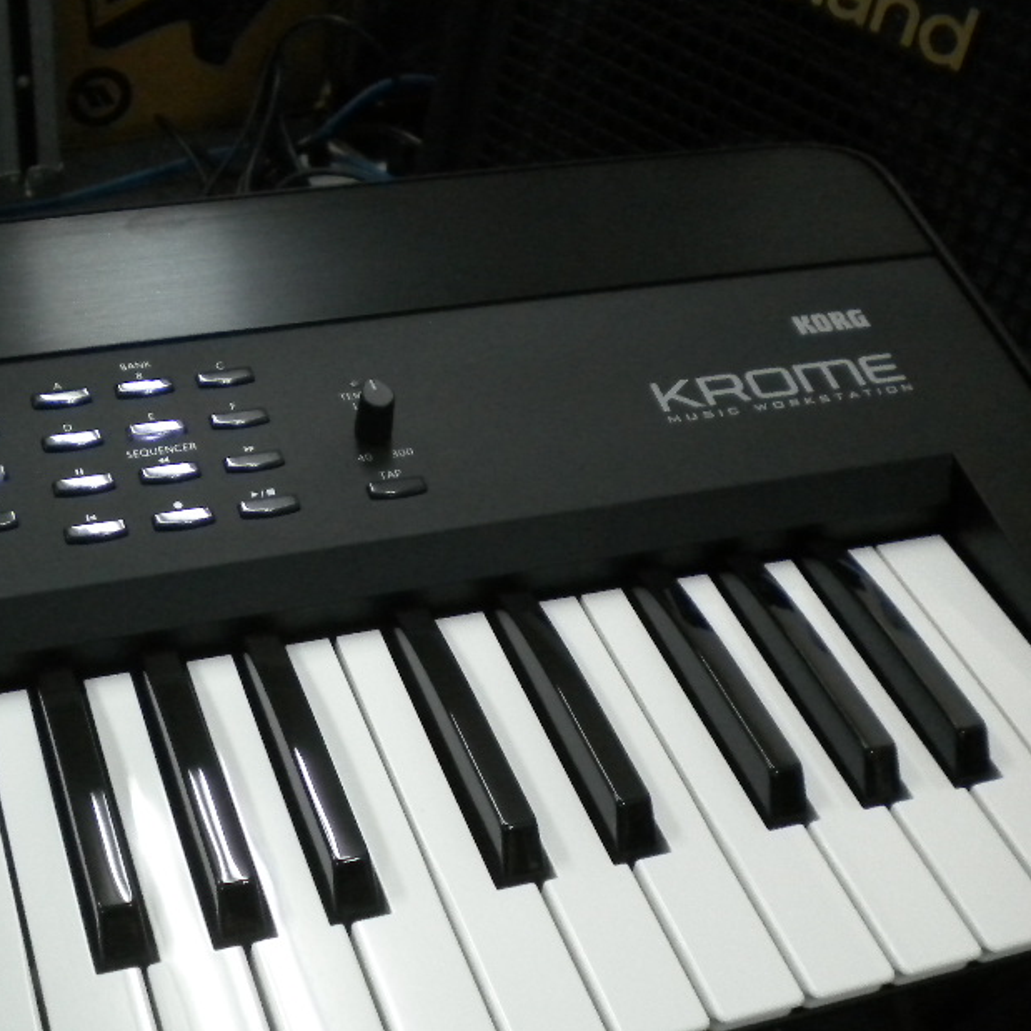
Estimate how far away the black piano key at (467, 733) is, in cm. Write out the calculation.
Edges: (408, 613), (531, 883)
Actual span ~ 7.5 cm
Span in pixels = sqrt((531 - 408)**2 + (883 - 613)**2) = 297 px
Focal length ~ 1720 px
Distance = focal length * actual span / span in pixels = 1720 * 7.5 / 297 = 43.4 cm
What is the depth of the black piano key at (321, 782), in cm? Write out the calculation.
Edges: (258, 639), (361, 920)
Actual span ~ 7.2 cm
Span in pixels = sqrt((361 - 258)**2 + (920 - 639)**2) = 299 px
Distance = focal length * actual span / span in pixels = 1720 * 7.2 / 299 = 41.4 cm
